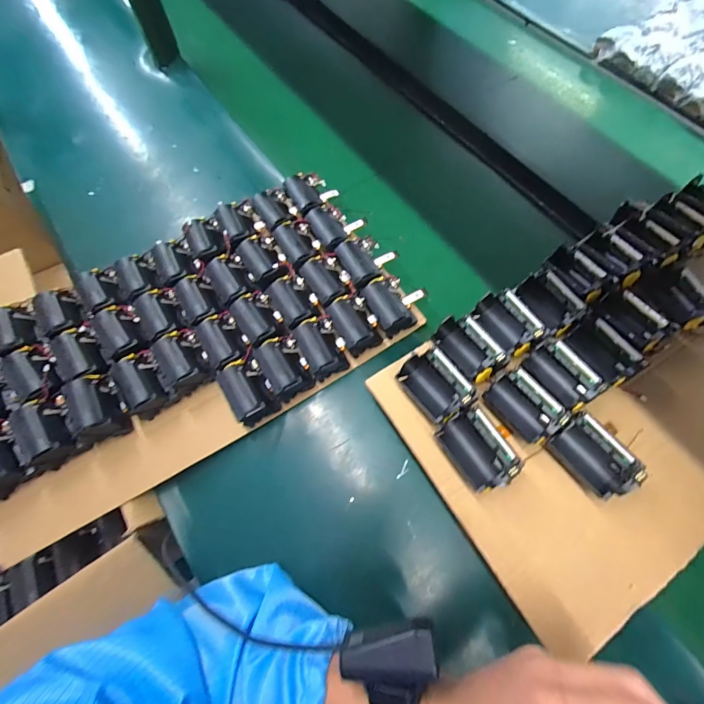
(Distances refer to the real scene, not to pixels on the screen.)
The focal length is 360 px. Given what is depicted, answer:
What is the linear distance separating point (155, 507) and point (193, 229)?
0.348 metres

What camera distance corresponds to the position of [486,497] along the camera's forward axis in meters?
0.343

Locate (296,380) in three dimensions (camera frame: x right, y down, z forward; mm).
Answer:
(-62, 32, 405)

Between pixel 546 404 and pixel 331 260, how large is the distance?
305 millimetres

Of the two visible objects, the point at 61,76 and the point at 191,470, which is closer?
the point at 191,470

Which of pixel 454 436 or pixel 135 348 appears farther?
pixel 135 348

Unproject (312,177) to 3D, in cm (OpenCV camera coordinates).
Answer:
(-5.7, -25.5, 52.9)

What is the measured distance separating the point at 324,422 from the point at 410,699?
251 millimetres

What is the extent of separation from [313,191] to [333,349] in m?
0.244

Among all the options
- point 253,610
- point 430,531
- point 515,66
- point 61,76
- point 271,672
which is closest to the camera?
point 271,672

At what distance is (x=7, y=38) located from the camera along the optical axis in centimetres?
73.0

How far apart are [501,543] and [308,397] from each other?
0.826 feet

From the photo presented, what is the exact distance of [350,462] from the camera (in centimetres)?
41.8

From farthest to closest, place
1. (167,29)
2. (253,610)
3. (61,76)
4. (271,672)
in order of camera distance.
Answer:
(61,76) → (167,29) → (253,610) → (271,672)

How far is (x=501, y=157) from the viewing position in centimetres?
60.6

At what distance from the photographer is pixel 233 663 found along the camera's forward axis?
0.286 metres

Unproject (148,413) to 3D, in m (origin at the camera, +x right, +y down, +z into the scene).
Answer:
(-0.234, 0.070, 0.414)

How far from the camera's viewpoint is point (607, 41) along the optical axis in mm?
668

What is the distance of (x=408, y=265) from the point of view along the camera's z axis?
0.493 meters

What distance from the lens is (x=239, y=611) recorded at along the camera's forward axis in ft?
1.049

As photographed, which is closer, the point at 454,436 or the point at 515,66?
the point at 454,436

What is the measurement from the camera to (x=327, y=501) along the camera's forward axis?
40.9cm

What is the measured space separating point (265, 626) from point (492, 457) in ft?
0.816
